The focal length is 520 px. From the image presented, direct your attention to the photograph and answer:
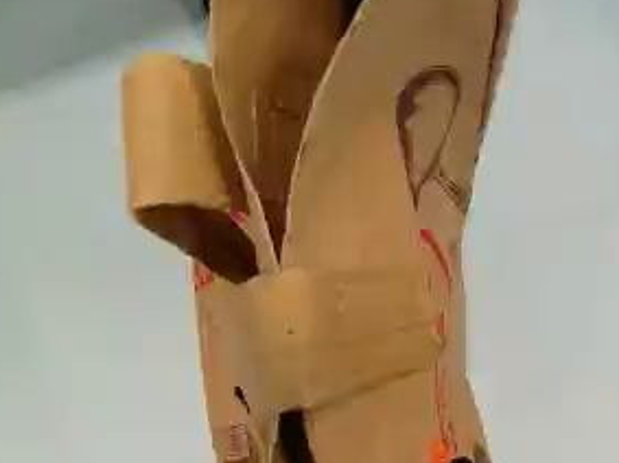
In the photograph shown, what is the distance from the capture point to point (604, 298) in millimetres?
616

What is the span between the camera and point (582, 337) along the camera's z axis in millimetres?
602

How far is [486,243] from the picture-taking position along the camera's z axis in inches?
25.86

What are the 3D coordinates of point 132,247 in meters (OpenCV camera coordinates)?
(-0.212, 0.026, 0.702)

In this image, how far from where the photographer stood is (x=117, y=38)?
80.2 centimetres

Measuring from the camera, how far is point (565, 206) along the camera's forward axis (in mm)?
663

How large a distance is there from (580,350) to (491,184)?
0.801ft

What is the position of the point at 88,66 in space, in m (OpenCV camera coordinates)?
(-0.272, -0.198, 0.792)

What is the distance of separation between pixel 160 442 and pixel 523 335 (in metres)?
0.458

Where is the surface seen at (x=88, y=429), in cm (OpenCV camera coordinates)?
(-25.8, 23.3, 63.2)

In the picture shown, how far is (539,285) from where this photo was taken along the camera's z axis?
631mm

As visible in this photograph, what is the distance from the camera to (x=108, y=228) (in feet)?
2.344

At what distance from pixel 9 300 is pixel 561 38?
784 millimetres

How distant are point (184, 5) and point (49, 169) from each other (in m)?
0.277

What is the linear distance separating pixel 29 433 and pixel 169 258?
25.9 centimetres

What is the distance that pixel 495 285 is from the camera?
0.637 metres

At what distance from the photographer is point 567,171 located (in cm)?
67.8
